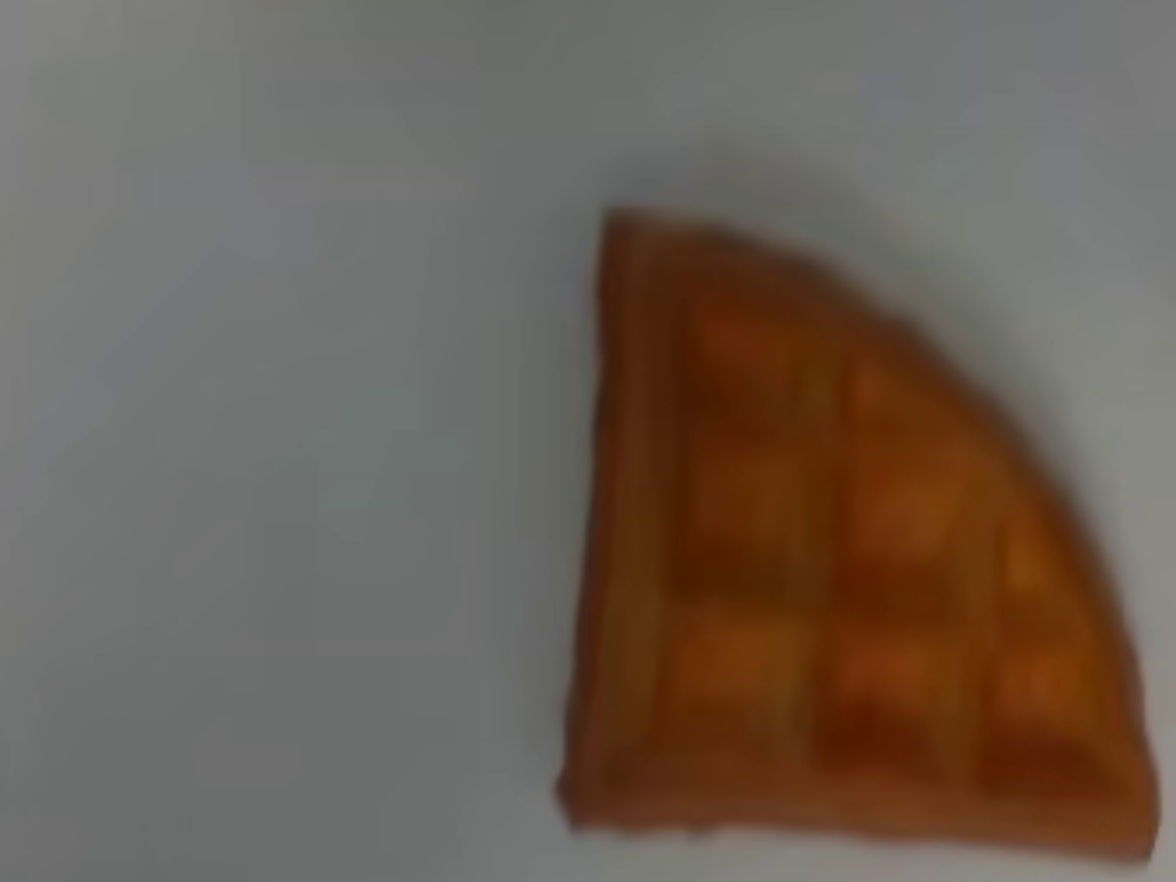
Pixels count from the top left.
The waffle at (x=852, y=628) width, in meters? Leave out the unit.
0.066

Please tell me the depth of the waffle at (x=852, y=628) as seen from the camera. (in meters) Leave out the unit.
0.275

